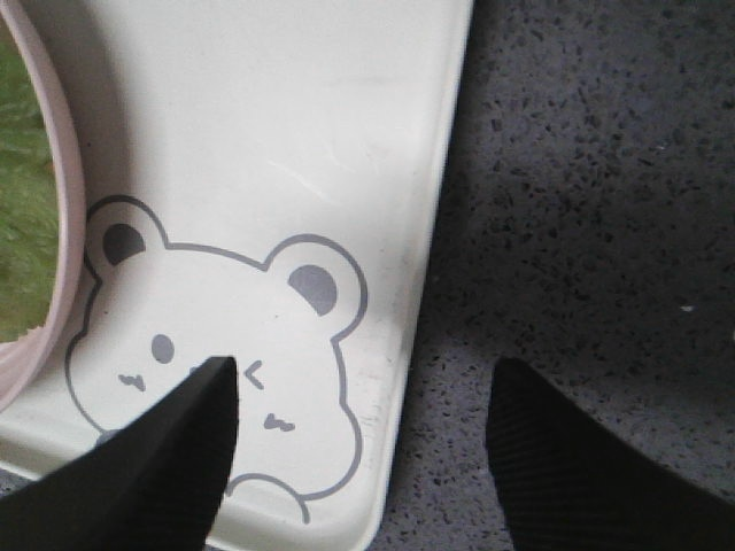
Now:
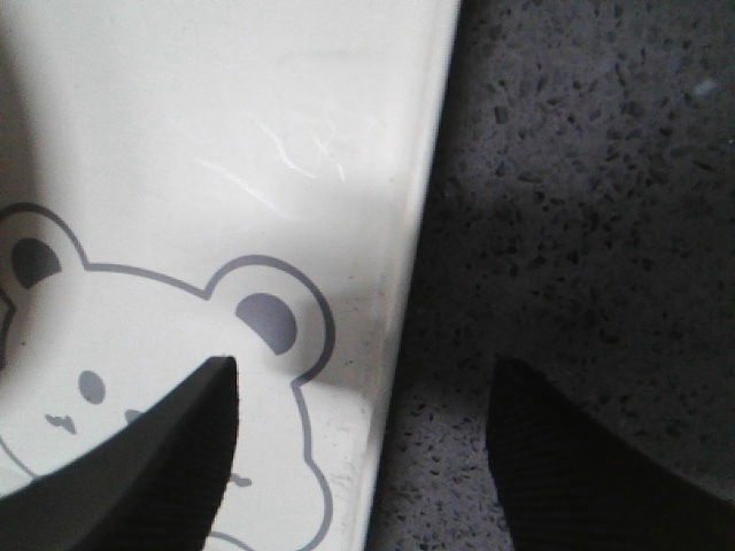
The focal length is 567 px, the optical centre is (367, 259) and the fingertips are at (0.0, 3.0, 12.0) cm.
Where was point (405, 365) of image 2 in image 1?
[423, 324]
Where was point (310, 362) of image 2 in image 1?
[347, 321]
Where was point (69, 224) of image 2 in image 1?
[154, 211]
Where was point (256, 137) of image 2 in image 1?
[311, 141]
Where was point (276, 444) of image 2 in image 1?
[316, 392]
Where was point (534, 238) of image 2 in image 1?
[523, 218]
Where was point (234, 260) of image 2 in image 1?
[289, 238]
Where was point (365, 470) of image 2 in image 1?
[390, 415]
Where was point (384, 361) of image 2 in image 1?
[407, 319]
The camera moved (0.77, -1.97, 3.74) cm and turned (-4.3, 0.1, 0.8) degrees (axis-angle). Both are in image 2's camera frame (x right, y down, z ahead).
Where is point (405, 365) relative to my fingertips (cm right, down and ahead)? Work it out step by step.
In image 1: (423, 324)
Lens distortion: small
With the camera's turn undone = (423, 324) rotated by (4.3, -0.1, -0.8) degrees = (422, 280)
Disparity in y = 280 − 365 = -85 px
Pixels from centre = 280 − 259 = 21 px
Depth = (focal length × move down − pixels from centre × move ahead) ÷ disparity = (567 × (-1.97) − 21 × 3.74) ÷ (-85) = (-1116.99 − 78.54) ÷ (-85) = -1195.53 ÷ (-85) = 14.1 cm
Right of the camera = (x − centre x) × depth ÷ focal length = (405 − 367) × 14.1 ÷ 567 = 0.9 cm
Down from the camera = (y − centre y) × depth ÷ focal length = (365 − 259) × 14.1 ÷ 567 = 2.6 cm
Offset = (right, down, depth) − fingertips = (0.9, 2.6, 14.1) − (0.0, 3.0, 12.0) = (0.9, -0.4, 2.1) cm
Is that point where the fingertips would close? no
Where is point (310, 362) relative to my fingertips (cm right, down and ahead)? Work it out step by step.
In image 1: (347, 321)
Lens distortion: small
With the camera's turn undone = (347, 321) rotated by (4.3, -0.1, -0.8) degrees = (347, 278)
Disparity in y = 278 − 362 = -84 px
Pixels from centre = 278 − 259 = 19 px
Depth = (focal length × move down − pixels from centre × move ahead) ÷ disparity = (567 × (-1.97) − 19 × 3.74) ÷ (-84) = (-1116.99 − 71.06) ÷ (-84) = -1188.05 ÷ (-84) = 14.1 cm
Right of the camera = (x − centre x) × depth ÷ focal length = (310 − 367) × 14.1 ÷ 567 = -1.4 cm
Down from the camera = (y − centre y) × depth ÷ focal length = (362 − 259) × 14.1 ÷ 567 = 2.6 cm
Offset = (right, down, depth) − fingertips = (-1.4, 2.6, 14.1) − (0.0, 3.0, 12.0) = (-1.4, -0.4, 2.1) cm
Is that point where the fingertips would close? no
